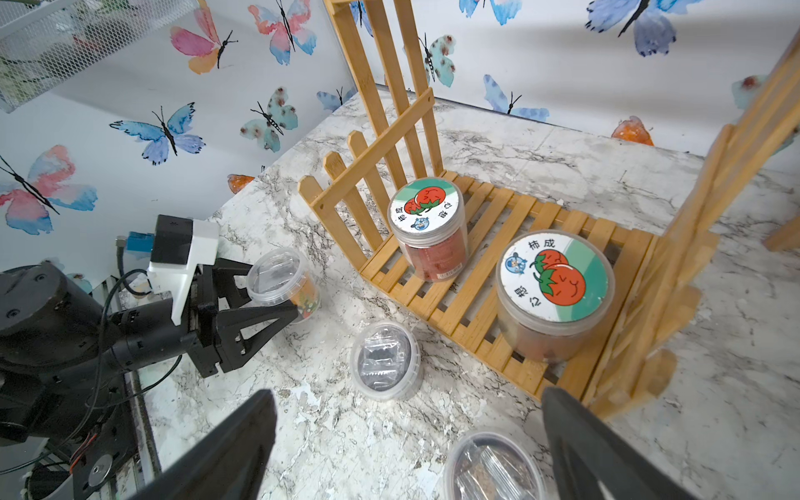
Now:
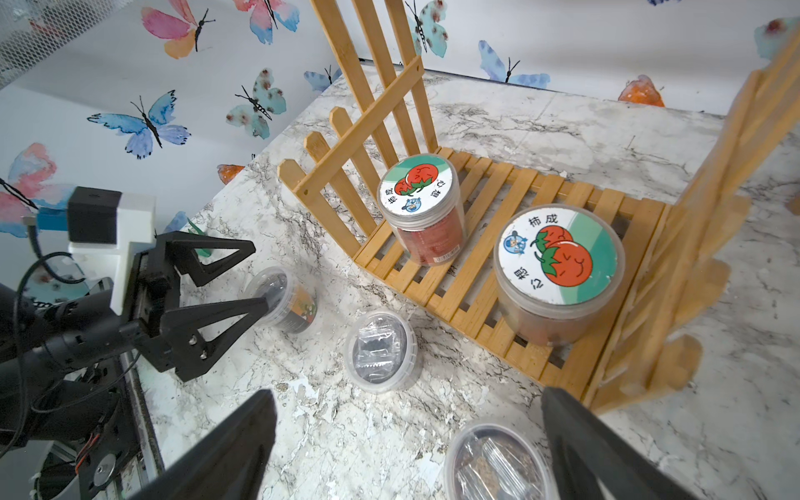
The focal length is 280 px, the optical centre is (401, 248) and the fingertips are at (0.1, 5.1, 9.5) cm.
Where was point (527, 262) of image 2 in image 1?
[527, 281]
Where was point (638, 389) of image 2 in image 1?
[624, 397]
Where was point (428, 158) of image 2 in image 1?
[436, 182]
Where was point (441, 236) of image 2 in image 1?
[446, 253]
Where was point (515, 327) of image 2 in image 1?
[513, 343]
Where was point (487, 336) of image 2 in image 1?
[486, 351]
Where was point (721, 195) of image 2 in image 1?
[696, 230]
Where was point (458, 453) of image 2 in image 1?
[457, 460]
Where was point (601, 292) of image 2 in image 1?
[593, 311]
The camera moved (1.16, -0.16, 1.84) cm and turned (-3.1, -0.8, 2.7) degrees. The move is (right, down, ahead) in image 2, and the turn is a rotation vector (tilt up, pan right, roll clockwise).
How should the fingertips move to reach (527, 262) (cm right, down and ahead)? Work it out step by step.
Same point in image 1: (527, 281)
Lens distortion: small
With the camera's turn undone = (527, 281) rotated by (3.1, 0.8, -2.7) degrees = (532, 260)
Shift in x = 532 − 527 = 5 px, too small to triangulate
Depth by eye ≈ 20.4 cm
Right of the camera = (x − centre x) × depth ÷ focal length = (527 − 401) × 20.4 ÷ 280 = 9.2 cm
Down from the camera = (y − centre y) × depth ÷ focal length = (262 − 248) × 20.4 ÷ 280 = 1.0 cm
Offset = (right, down, depth) − fingertips = (9.2, 1.0, 20.4) − (0.1, 5.1, 9.5) = (9.1, -4.1, 10.9) cm
Between the fingers? no
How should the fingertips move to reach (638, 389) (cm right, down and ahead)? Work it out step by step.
Same point in image 1: (624, 397)
Lens distortion: small, but non-square pixels can throw off triangulation
Depth by eye ≈ 12.7 cm
Right of the camera ≈ 10.8 cm
Down from the camera ≈ 6.0 cm
Offset = (right, down, depth) − fingertips = (10.8, 6.0, 12.7) − (0.1, 5.1, 9.5) = (10.7, 0.9, 3.2) cm
Between the fingers? no
